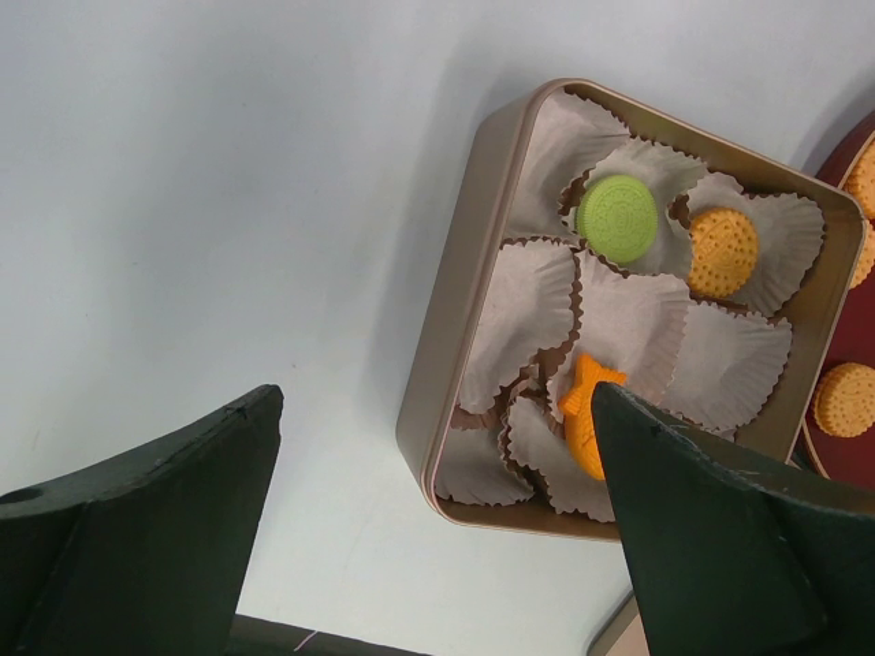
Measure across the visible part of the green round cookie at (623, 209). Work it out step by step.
Physical size ≈ 4.1 cm
Opposite edges: (598, 253), (639, 182)
Apparent size = √((639 - 598)² + (253 - 182)²) = 82 px
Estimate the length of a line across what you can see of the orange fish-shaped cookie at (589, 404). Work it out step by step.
Physical size ≈ 4.9 cm
Opposite edges: (577, 460), (598, 364)
Apparent size = √((598 - 577)² + (460 - 364)²) = 98 px
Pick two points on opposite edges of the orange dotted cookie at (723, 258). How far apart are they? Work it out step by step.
Physical size ≈ 4.7 cm
Opposite edges: (721, 297), (726, 208)
Apparent size = √((726 - 721)² + (297 - 208)²) = 89 px
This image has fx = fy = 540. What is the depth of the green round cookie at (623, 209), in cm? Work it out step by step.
Distance from the camera = focal length × physical size / apparent size = 540 × 4.1 / 82 = 27.0 cm
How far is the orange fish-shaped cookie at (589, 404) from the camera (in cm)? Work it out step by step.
Distance from the camera = focal length × physical size / apparent size = 540 × 4.9 / 98 = 27.0 cm
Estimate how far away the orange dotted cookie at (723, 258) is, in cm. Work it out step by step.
Distance from the camera = focal length × physical size / apparent size = 540 × 4.7 / 89 = 28.5 cm
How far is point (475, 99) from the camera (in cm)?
24.5
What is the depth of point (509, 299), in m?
0.263
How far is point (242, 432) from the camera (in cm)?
12.1
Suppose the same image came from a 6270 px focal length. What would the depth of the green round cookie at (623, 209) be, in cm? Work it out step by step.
Distance from the camera = focal length × physical size / apparent size = 6270 × 4.1 / 82 = 313.5 cm
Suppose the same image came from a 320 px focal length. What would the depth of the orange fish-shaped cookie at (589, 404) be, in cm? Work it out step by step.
Distance from the camera = focal length × physical size / apparent size = 320 × 4.9 / 98 = 16.0 cm
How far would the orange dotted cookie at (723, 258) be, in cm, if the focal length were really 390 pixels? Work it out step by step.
Distance from the camera = focal length × physical size / apparent size = 390 × 4.7 / 89 = 20.6 cm
